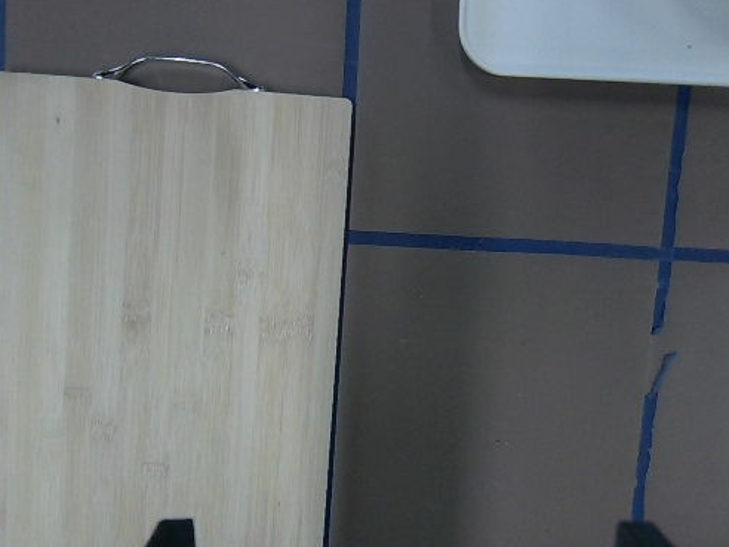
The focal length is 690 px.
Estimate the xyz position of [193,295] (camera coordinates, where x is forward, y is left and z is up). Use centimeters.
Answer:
(48.3, 12.1, -1.6)

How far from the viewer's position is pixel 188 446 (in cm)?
48.9

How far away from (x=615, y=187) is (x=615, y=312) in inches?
3.57

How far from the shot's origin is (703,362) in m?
0.517

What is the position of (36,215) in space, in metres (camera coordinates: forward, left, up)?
(0.473, 0.228, 0.040)

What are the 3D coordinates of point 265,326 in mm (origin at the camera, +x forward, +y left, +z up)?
(489, 71, -38)

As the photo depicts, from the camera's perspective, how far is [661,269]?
0.512 m

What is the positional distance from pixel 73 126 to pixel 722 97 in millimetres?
461

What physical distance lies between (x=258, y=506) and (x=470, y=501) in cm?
15.9

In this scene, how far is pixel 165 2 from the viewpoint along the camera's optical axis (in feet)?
1.558

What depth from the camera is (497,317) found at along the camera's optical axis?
50.7cm

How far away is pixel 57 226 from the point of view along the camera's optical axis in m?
0.474

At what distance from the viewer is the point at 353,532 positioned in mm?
511

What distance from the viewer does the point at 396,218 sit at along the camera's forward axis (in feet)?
1.631

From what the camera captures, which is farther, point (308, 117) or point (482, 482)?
point (482, 482)

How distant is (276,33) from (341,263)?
0.543 feet

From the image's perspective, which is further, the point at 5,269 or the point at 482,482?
the point at 482,482

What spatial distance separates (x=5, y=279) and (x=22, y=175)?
74mm

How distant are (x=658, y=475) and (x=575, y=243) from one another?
0.616 feet

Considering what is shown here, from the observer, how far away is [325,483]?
50.0 cm

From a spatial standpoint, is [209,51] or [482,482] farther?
[482,482]
